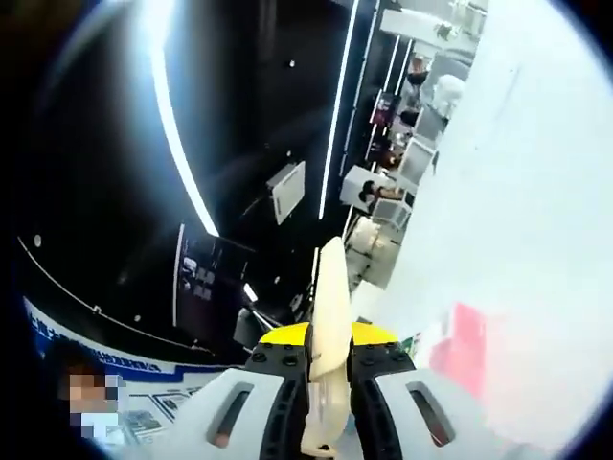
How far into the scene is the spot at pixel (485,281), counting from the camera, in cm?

14.4 cm

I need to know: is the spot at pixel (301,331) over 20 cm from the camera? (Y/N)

N

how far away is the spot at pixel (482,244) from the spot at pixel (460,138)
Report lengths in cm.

42.6 cm

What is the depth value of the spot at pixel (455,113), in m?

0.593 m

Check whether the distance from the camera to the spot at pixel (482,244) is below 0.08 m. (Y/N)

N

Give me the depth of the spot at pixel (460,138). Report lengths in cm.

43.1 cm

